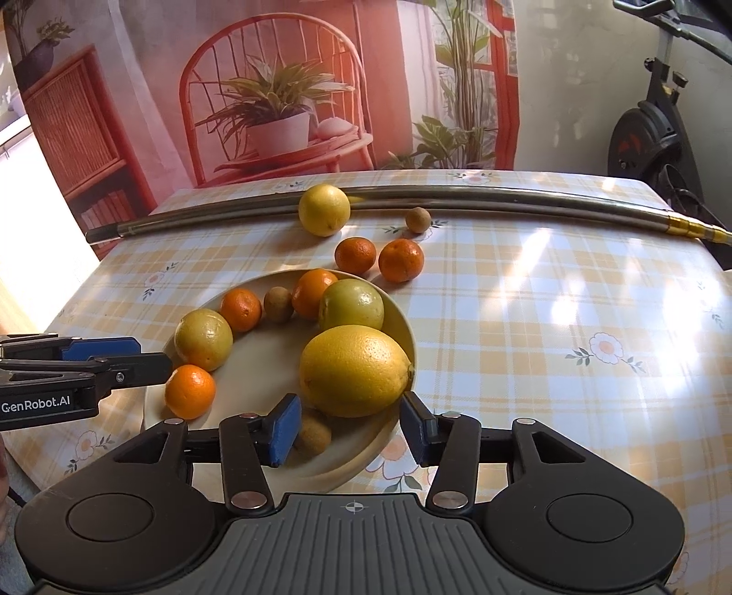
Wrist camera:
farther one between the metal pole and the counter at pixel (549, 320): The metal pole
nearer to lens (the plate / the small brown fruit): The small brown fruit
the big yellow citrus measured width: 6.4 centimetres
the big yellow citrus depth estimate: 17.5 centimetres
